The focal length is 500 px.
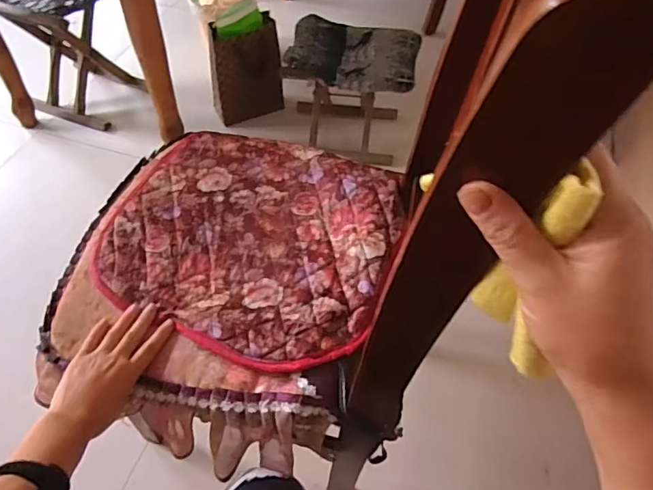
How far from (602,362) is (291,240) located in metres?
0.492

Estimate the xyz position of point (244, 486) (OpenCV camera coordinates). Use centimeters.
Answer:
(-8.3, 23.8, 50.7)

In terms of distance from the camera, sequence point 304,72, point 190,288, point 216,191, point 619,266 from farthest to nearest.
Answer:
1. point 304,72
2. point 216,191
3. point 190,288
4. point 619,266

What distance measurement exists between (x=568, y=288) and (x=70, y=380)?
499mm

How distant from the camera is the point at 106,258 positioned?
64.9 centimetres

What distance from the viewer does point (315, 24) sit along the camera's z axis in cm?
123.7

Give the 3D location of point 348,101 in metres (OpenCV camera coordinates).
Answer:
(0.059, -0.415, 1.436)

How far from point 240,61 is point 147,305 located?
2.811 feet

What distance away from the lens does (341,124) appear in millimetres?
1514

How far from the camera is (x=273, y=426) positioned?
0.557 metres

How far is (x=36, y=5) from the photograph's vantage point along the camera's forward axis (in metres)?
1.218

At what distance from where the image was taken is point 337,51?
4.123ft

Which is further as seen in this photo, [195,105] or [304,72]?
[195,105]

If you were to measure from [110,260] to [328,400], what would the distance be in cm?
33.5

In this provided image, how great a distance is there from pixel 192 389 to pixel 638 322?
45.8 centimetres

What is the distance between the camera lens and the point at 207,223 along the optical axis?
706 millimetres

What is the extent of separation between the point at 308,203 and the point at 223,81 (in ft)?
2.427

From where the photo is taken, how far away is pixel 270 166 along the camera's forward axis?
767mm

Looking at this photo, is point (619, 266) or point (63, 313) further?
point (63, 313)

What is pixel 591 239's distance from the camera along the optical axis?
237mm

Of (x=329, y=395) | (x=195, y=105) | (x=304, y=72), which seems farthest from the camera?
(x=195, y=105)

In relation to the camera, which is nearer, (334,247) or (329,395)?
(329,395)

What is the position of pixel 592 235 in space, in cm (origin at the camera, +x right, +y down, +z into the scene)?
(11.9, -0.5, 23.7)
